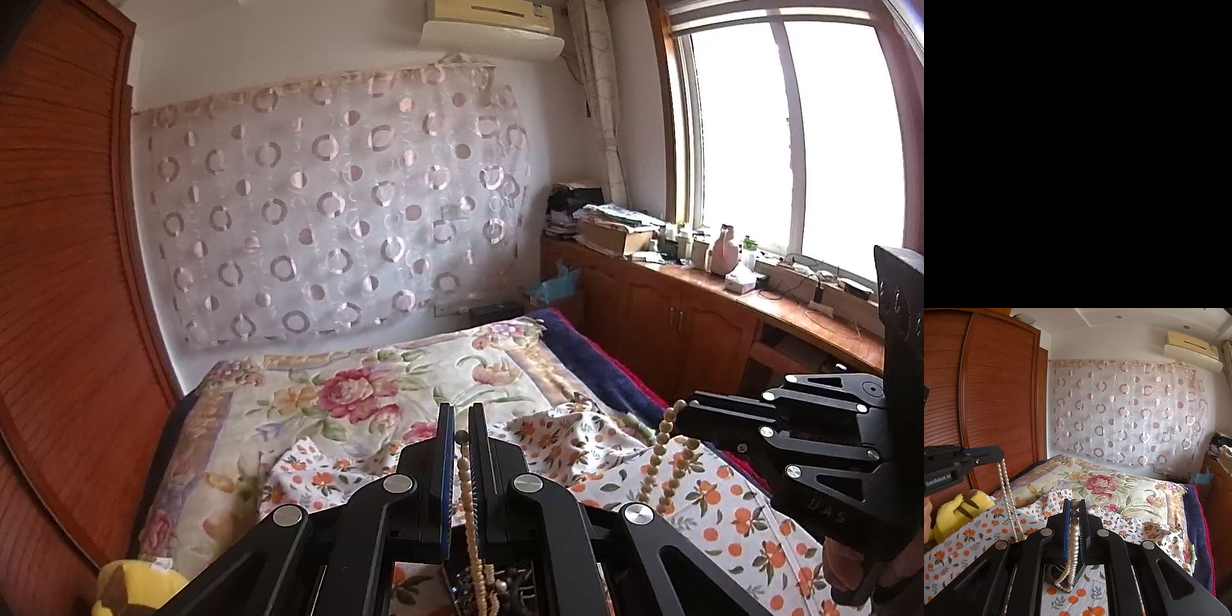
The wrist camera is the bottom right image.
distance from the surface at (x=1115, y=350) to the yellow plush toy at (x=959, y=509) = 2.36m
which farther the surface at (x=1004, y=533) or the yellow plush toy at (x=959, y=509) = the yellow plush toy at (x=959, y=509)
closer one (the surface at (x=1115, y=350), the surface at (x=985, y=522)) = the surface at (x=985, y=522)
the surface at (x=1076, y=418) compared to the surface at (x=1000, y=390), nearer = the surface at (x=1000, y=390)
